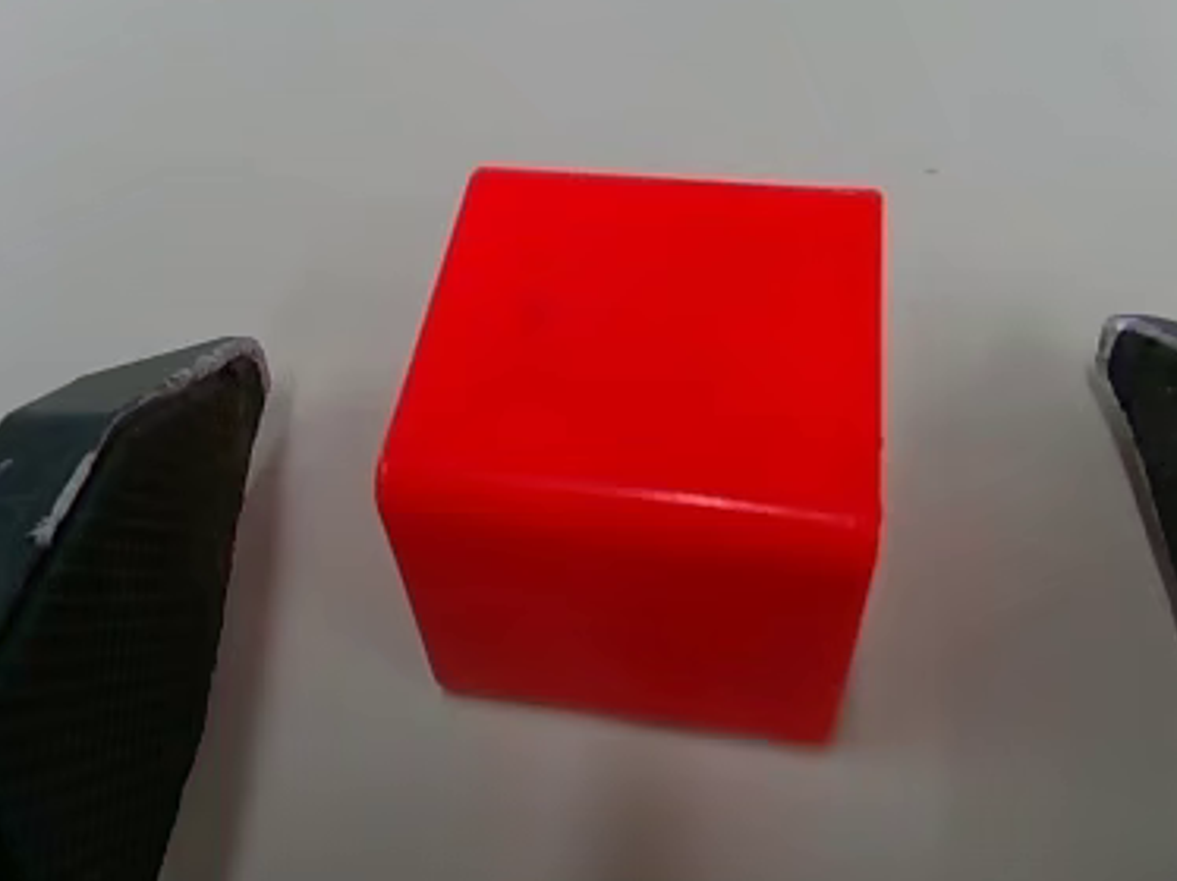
Question: What's the actual width across the red block at (637, 445) in inches?
Answer: 1.2 in

Question: Estimate the distance from the camera to the red block at (637, 445). In inches, please.
Answer: 3.0 in

